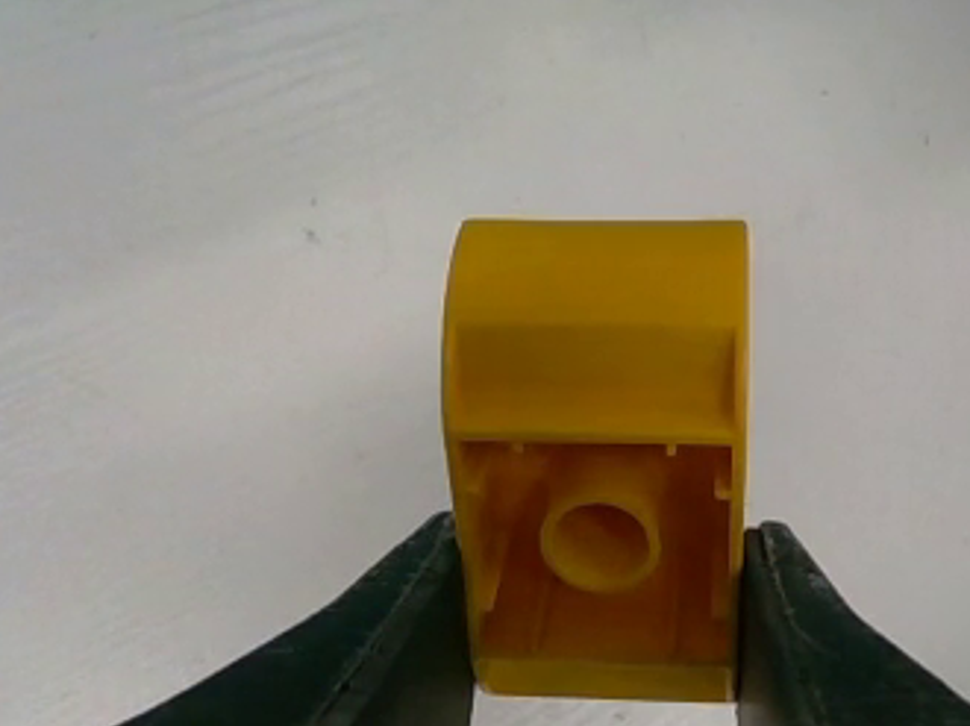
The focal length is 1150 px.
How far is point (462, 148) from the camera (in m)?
0.282
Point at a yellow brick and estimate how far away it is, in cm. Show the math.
Position in the image: (595, 457)
Edge pixels: (595, 221), (595, 698)
Span in pixels = 698 − 221 = 477 px
True span ≈ 5.6 cm
Distance = focal length × true span ÷ span in pixels = 1150 × 5.6 ÷ 477 = 13.5 cm
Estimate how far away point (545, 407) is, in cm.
11.9
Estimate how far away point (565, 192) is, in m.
0.298
